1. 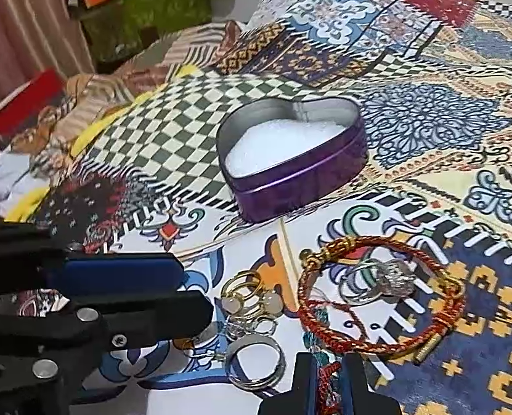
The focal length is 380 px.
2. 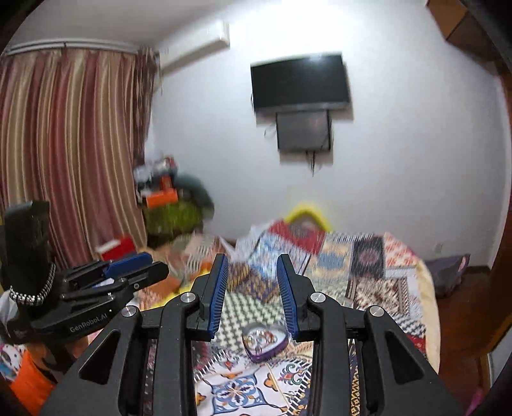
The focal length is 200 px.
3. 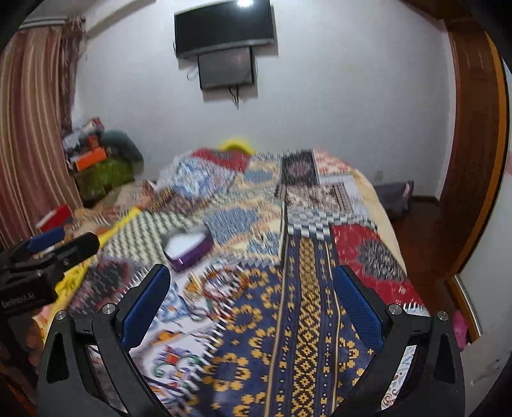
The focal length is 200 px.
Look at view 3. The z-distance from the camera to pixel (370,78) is 1.025 metres.
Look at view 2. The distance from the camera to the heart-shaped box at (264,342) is 0.352 metres.
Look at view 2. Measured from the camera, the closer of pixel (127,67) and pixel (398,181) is pixel (398,181).
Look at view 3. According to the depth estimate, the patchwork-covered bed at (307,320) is 0.189 metres from the camera.
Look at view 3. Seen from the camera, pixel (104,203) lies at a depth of 1.015 metres.
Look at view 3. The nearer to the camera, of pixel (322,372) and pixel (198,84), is pixel (322,372).
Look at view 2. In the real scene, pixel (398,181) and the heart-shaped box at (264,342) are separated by 1.411 metres, point to point.
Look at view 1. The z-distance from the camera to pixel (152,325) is 0.122 metres.
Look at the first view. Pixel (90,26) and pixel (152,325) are 1.833 metres apart.
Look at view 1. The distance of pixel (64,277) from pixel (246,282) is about 0.076 metres.
